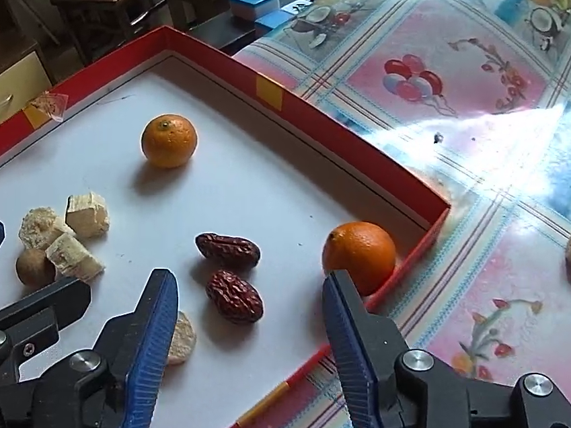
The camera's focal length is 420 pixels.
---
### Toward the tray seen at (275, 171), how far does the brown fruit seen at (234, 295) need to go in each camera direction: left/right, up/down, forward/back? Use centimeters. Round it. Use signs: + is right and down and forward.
[2, -6, 6]

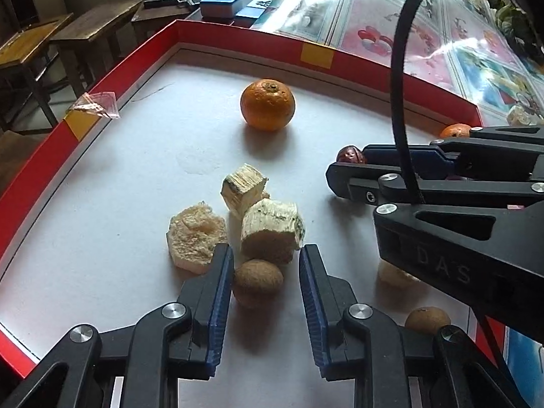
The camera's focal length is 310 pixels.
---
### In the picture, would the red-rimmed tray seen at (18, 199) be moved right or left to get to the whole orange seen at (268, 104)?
right

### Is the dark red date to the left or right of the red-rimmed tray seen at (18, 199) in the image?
right

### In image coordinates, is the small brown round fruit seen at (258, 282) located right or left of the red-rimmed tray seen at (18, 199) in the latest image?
right

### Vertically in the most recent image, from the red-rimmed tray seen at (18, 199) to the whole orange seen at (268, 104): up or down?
up

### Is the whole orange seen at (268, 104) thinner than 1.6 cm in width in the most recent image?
Nope.

